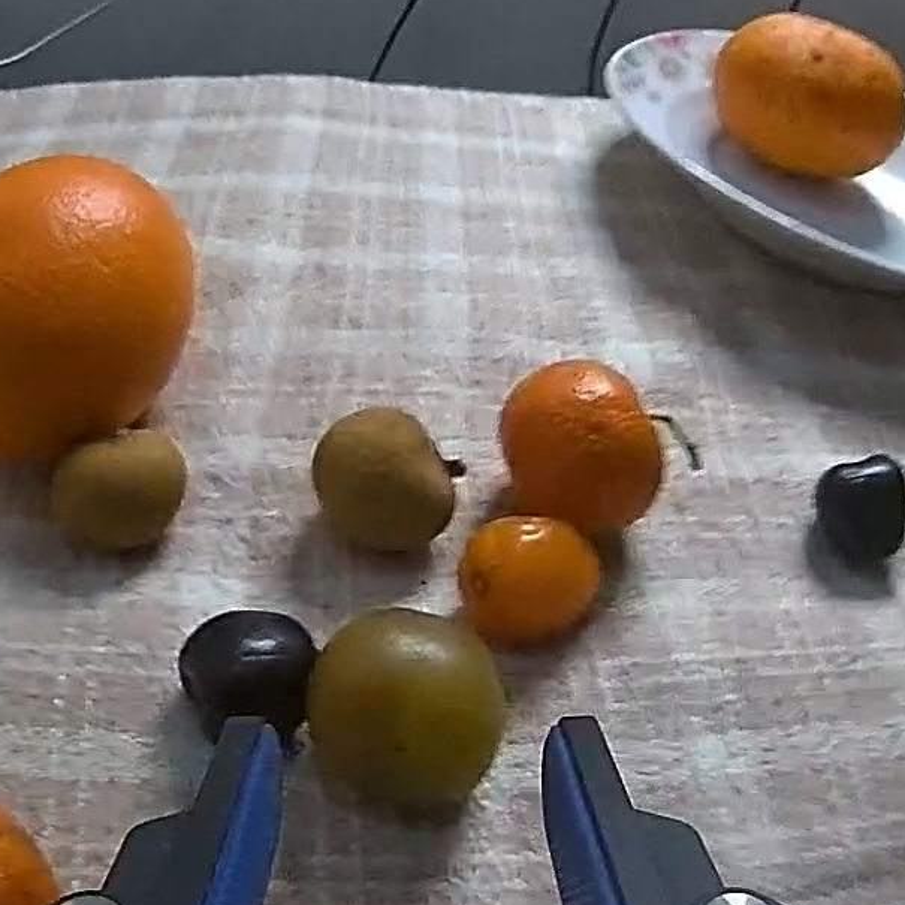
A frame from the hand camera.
(1) With zero at the image's left edge, would a horizontal ruler reading at the greenish-brown fruit at (406, 726) exceed one at the medium mandarin at (582, 445)?
Solution: no
(2) Consider two statements: the dark cherry at (249, 673) is to the right of the tiny orange fruit at (530, 576), and the dark cherry at (249, 673) is to the left of the tiny orange fruit at (530, 576). Which statement fails, the first claim or the second claim?
Solution: the first claim
(3) To stop the dark cherry at (249, 673) from being pushed sideways into the tiny orange fruit at (530, 576), which side of the dark cherry at (249, 673) should a stopper go on, left or right, as the camera sees it?
Solution: right
